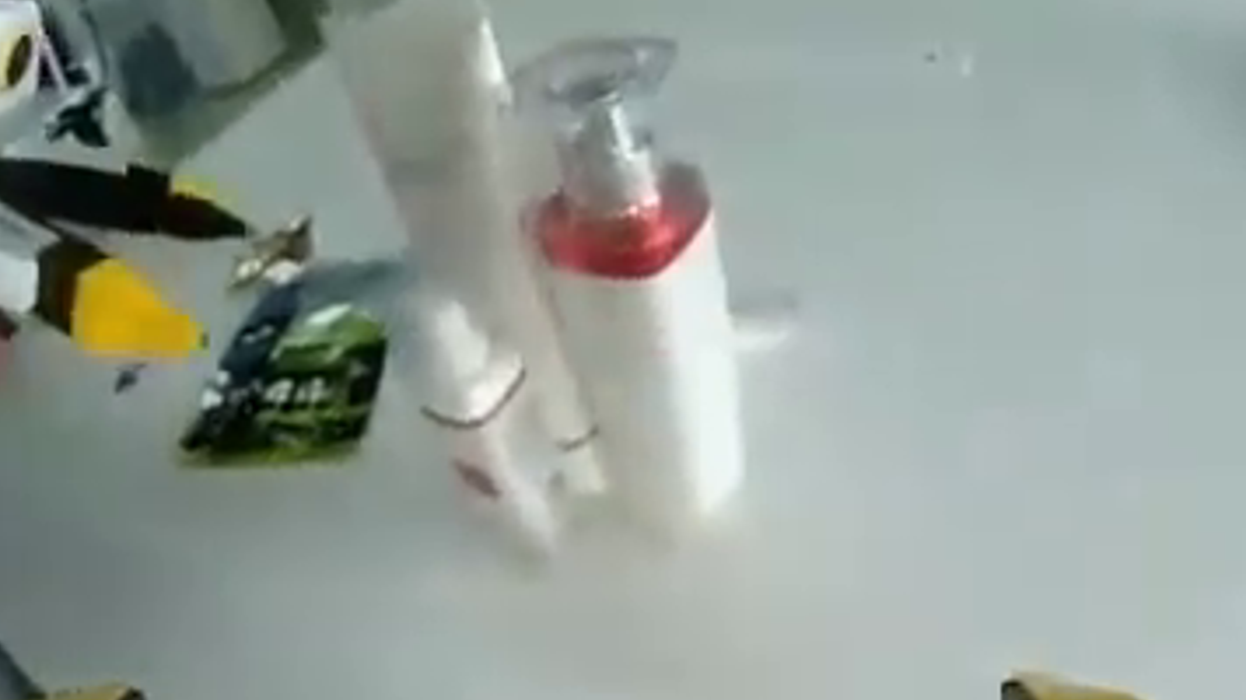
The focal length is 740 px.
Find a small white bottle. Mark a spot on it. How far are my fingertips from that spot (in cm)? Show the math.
Where the fingertips would meet: at (631, 676), depth: about 12.8 cm
Small white bottle: at (467, 379), depth: about 20.5 cm
Forward = object depth - fingertip depth = 20.5 - 12.8 = 7.7 cm
Right of the fingertips: about -4.0 cm
Down from the fingertips: about -5.4 cm
Distance = sqrt(forward^2 + right^2 + down^2) = sqrt(7.7^2 + (-4.0)^2 + (-5.4)^2) = 10.2 cm
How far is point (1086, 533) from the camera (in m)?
0.214
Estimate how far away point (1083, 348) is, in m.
0.267
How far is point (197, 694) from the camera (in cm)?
25.6
